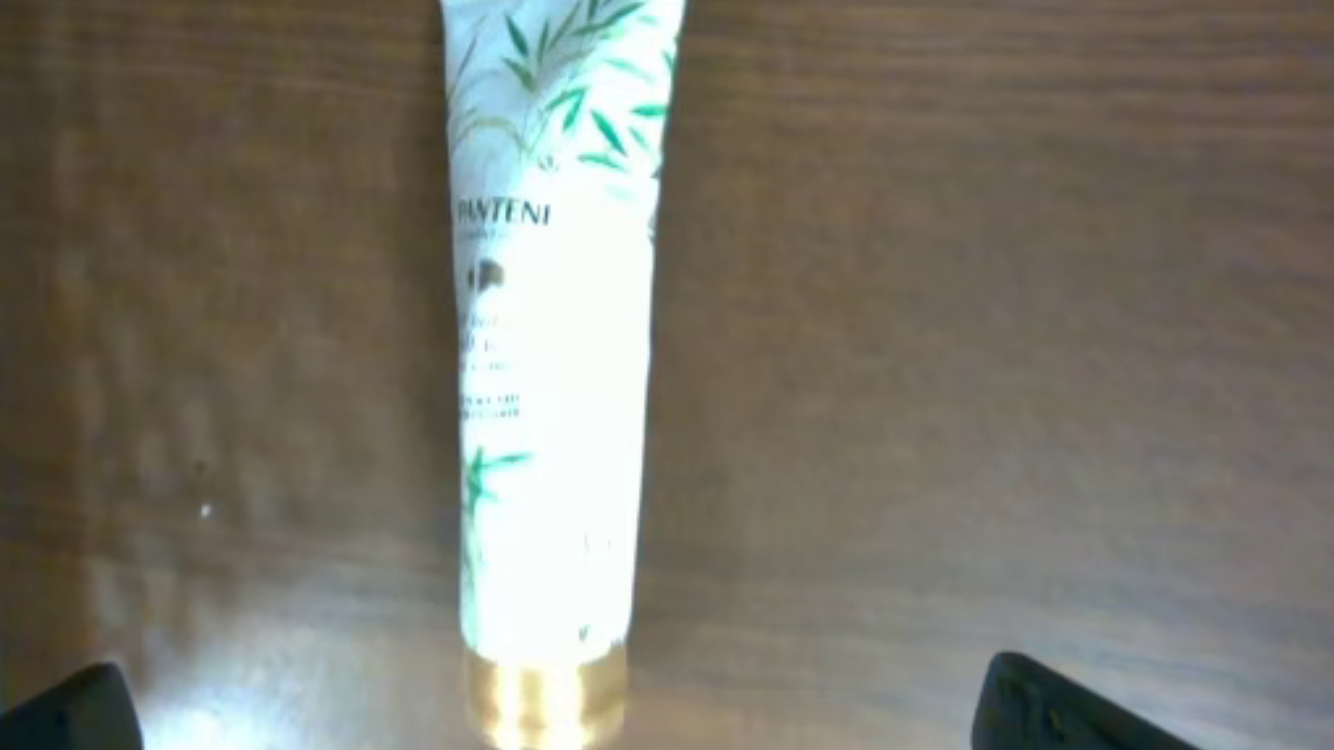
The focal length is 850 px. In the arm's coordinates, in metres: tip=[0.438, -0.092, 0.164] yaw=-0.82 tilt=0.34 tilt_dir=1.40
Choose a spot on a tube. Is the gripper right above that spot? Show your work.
Tube: pixel (564, 22)
Going straight down, the gripper lands at: (680, 419)
Gap right in the image ≈ -0.030 m
Gap up in the image ≈ 0.106 m
Image right, in the arm's axes = (cos(yaw), sin(yaw)) = (cos(-0.82), sin(-0.82)) = (0.682, -0.731)
Image up, in the arm's axes = (-sin(yaw), cos(yaw)) = (0.731, 0.682)
Move = gap right × image right + gap up × image up = -0.030 × (0.682, -0.731) + 0.106 × (0.731, 0.682) = (0.057, 0.094) m
Target = tip + move = (0.438, -0.092) + (0.057, 0.094) = (0.495, 0.002) m
Distance to move = √(0.057² + 0.094²) = 0.110 m
Lined up (within 0.02 m)? 0.110 ≥ 0.02, so no
